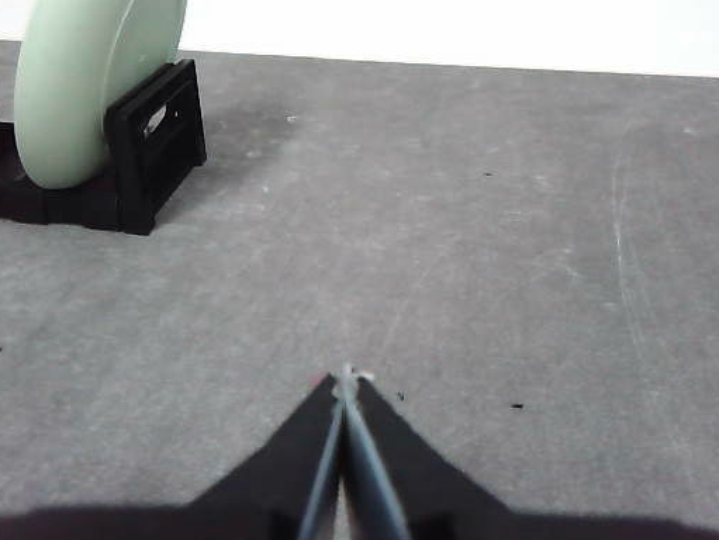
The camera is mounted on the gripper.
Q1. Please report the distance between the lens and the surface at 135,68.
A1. 38.4 centimetres

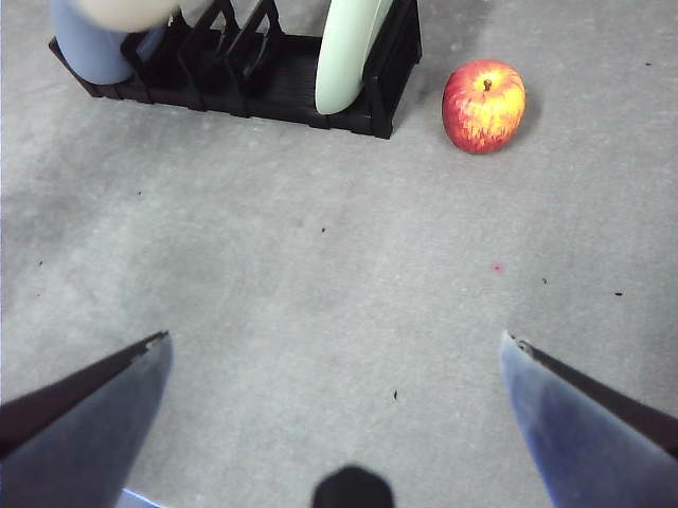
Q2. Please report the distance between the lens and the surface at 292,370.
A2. 38.7 centimetres

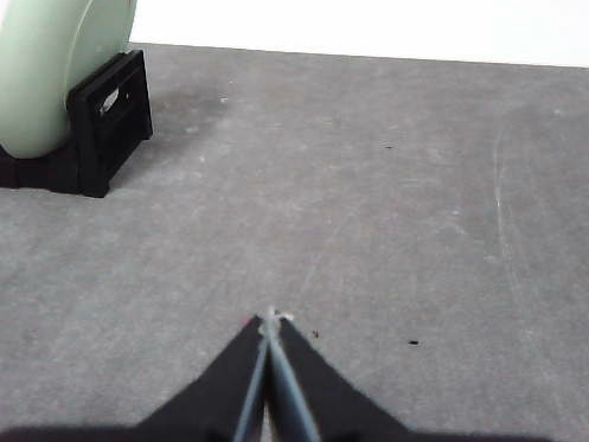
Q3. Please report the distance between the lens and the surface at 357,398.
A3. 9.0 centimetres

